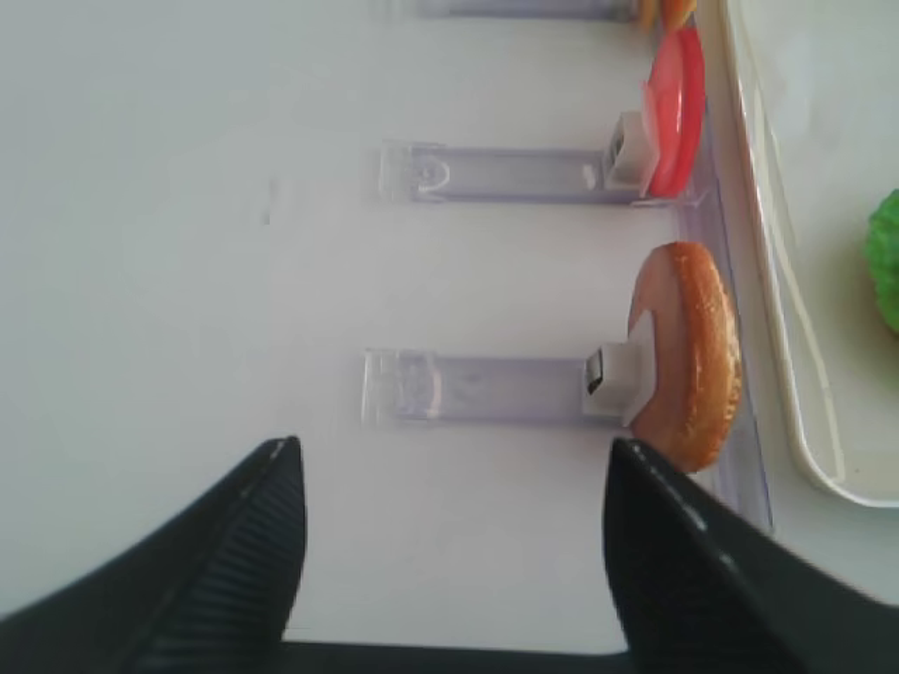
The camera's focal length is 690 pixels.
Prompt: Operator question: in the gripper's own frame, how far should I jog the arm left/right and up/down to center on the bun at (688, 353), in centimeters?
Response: right 8.7 cm, then down 3.8 cm

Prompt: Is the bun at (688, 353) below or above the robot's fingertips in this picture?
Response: above

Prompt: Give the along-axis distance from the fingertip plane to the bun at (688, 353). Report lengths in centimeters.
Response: 12.4 cm

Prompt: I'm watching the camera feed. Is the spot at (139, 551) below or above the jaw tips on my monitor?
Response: below

